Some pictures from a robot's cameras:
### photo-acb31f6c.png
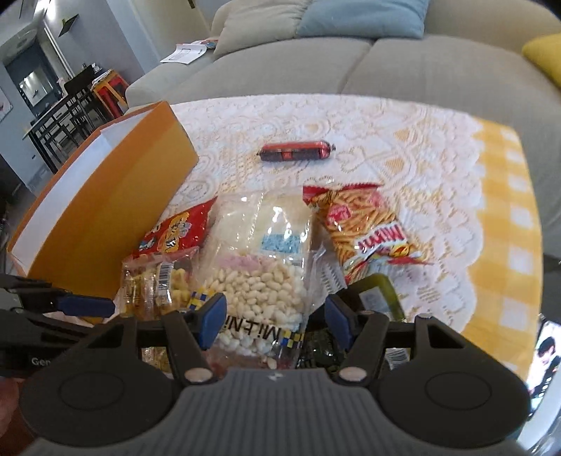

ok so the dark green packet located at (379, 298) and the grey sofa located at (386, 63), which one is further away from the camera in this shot the grey sofa
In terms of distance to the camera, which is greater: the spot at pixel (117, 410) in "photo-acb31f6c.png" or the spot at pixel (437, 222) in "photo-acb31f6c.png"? the spot at pixel (437, 222) in "photo-acb31f6c.png"
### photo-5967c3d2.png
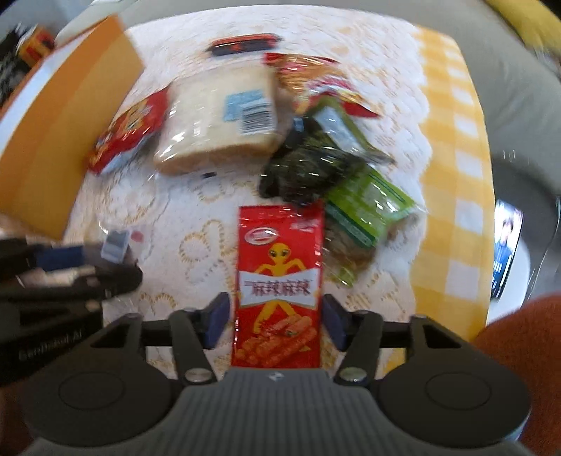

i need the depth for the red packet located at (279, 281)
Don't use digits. seventeen centimetres
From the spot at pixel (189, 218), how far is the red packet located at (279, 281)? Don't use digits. nine centimetres
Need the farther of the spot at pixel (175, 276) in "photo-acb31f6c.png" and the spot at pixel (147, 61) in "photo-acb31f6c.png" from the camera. the spot at pixel (147, 61) in "photo-acb31f6c.png"
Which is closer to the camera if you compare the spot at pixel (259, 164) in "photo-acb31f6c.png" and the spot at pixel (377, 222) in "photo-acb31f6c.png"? the spot at pixel (377, 222) in "photo-acb31f6c.png"
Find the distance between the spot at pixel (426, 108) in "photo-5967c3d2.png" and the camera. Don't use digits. twenty-two centimetres
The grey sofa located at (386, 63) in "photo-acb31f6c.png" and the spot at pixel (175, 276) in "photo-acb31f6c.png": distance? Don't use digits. fifty-nine centimetres
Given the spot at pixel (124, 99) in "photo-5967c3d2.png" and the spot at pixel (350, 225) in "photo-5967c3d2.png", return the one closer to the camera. the spot at pixel (350, 225) in "photo-5967c3d2.png"
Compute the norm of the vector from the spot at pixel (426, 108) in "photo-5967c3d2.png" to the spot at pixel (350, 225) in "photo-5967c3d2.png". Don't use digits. seventeen centimetres
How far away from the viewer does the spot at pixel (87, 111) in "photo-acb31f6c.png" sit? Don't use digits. two hundred thirty-four centimetres
